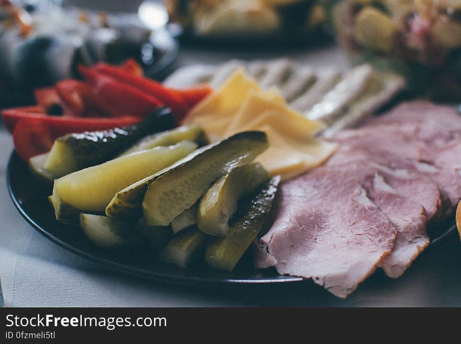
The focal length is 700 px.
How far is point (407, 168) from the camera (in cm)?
44.6
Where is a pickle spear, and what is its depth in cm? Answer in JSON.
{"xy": [187, 178], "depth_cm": 39.3}
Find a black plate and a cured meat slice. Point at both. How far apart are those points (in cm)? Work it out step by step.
Black plate: pixel (139, 258), depth ≈ 38.5 cm
Cured meat slice: pixel (328, 231), depth ≈ 39.4 cm
Offset in the image plane ≈ 10.6 cm
Depth offset = 39.4 - 38.5 = 0.9 cm
Total distance = sqrt(offset in the image plane^2 + depth offset^2) = sqrt(10.6^2 + 0.9^2) = 10.6 cm
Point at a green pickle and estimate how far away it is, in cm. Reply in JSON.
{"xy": [110, 179], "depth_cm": 40.1}
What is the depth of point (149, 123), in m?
0.483
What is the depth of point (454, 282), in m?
0.399
